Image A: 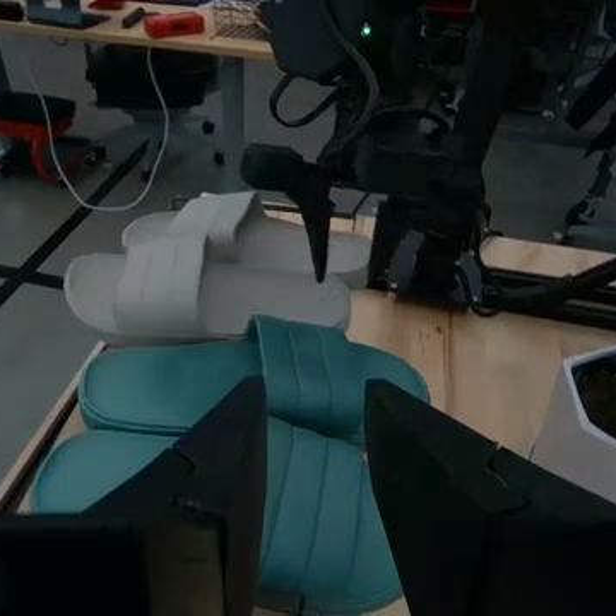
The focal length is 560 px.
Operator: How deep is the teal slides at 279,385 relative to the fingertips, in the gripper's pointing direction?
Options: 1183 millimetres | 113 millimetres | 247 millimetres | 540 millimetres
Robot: 247 millimetres
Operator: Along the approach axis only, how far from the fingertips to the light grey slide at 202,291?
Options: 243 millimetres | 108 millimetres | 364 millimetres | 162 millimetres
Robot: 364 millimetres
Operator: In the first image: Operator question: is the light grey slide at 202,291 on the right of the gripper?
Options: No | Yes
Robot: No
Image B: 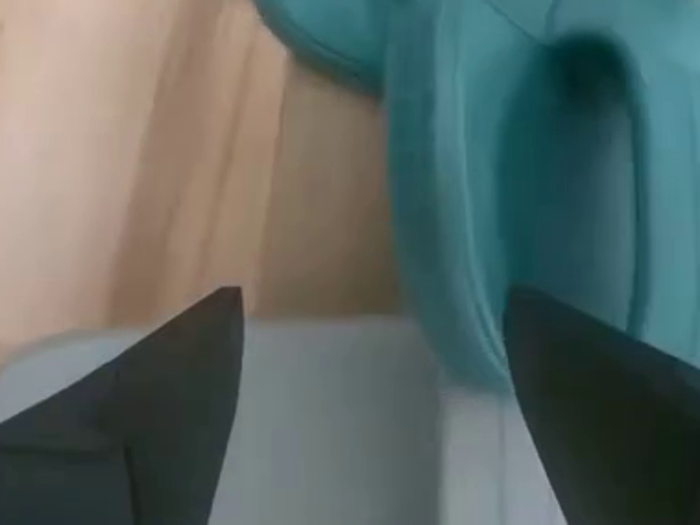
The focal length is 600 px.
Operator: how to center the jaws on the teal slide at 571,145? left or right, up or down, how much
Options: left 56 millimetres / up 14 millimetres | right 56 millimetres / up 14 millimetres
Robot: right 56 millimetres / up 14 millimetres
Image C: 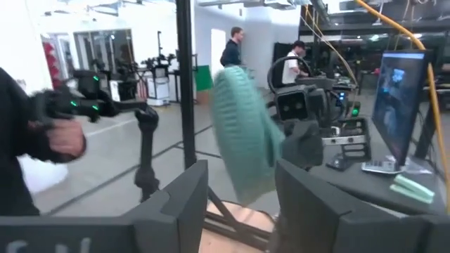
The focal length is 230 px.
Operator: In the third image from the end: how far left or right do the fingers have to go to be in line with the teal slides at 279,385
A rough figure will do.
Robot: left 1 millimetre
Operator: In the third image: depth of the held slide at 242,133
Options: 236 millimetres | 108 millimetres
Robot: 236 millimetres
